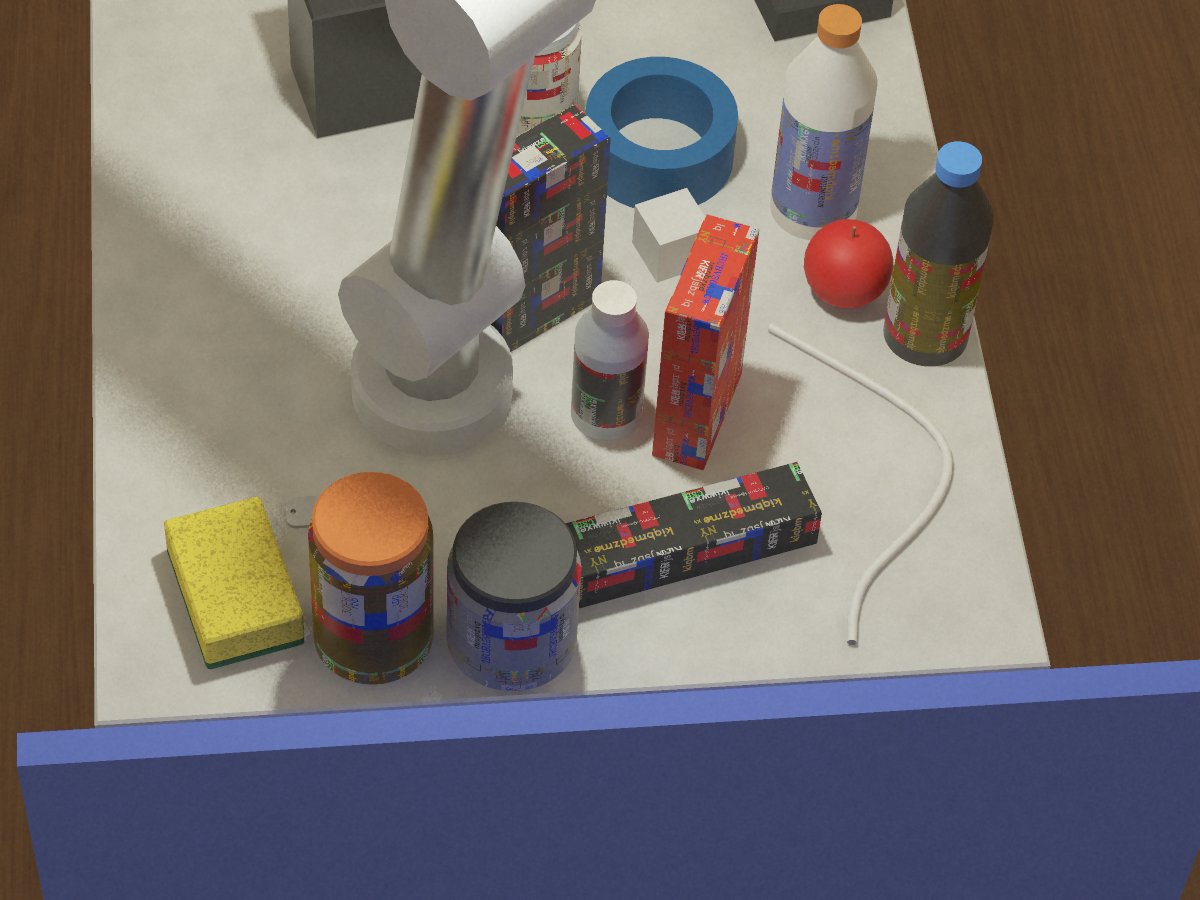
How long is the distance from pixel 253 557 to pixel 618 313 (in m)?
0.293

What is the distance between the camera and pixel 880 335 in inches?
90.72

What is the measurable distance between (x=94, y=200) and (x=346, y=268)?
197 millimetres

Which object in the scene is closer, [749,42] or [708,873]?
[708,873]

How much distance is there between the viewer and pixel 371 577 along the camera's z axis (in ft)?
6.592

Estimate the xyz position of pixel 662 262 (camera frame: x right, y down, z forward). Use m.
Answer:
(0.045, -0.135, 2.309)

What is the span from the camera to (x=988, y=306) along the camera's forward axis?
3.547 meters

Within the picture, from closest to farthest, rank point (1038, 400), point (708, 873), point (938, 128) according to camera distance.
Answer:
1. point (708, 873)
2. point (1038, 400)
3. point (938, 128)

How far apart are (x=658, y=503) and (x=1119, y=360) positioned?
145.6 centimetres

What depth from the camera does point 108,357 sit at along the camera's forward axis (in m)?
2.263

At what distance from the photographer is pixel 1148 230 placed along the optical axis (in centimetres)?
362.4

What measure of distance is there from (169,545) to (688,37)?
0.622 metres

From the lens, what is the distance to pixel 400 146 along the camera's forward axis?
2.395 meters

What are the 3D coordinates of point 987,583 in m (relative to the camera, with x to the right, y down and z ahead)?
(0.264, 0.091, 2.177)

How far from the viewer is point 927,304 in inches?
87.99

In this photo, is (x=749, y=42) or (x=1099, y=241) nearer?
(x=749, y=42)

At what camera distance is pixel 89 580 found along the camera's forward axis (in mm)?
3279

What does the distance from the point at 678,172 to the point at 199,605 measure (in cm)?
50.0

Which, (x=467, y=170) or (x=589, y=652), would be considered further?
(x=589, y=652)

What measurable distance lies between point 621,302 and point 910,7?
1.764 metres

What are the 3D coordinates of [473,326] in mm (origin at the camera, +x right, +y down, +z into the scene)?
(-85, -83, 2144)

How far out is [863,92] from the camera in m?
2.248

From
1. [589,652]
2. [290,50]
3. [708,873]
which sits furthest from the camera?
[290,50]
